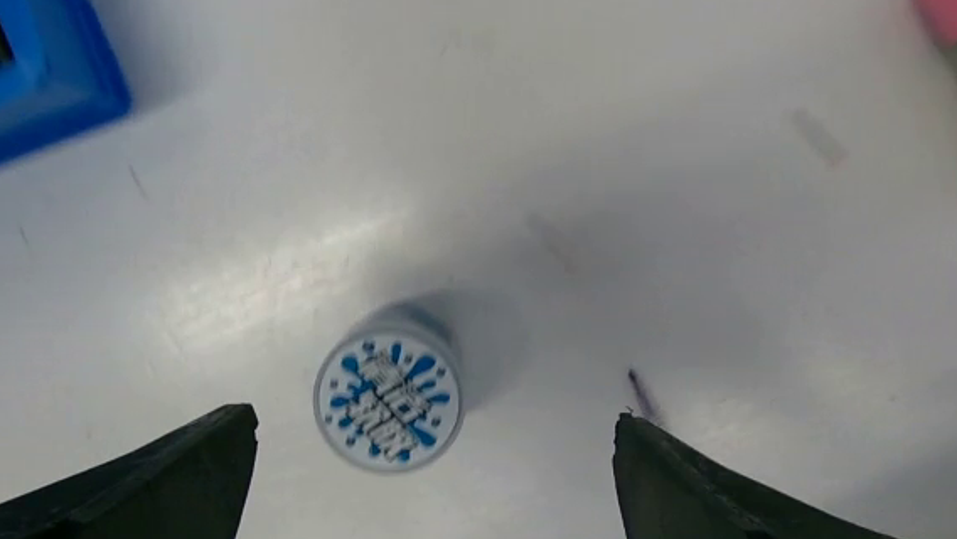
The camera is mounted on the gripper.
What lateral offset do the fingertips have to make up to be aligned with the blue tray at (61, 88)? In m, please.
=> Left 0.154 metres
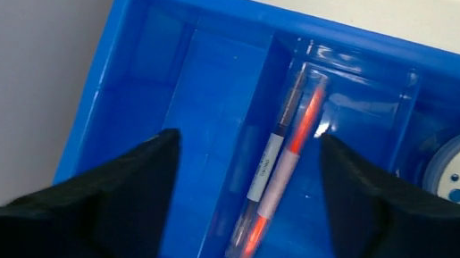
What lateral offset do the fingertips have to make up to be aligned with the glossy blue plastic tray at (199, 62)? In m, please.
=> Left 0.042 metres
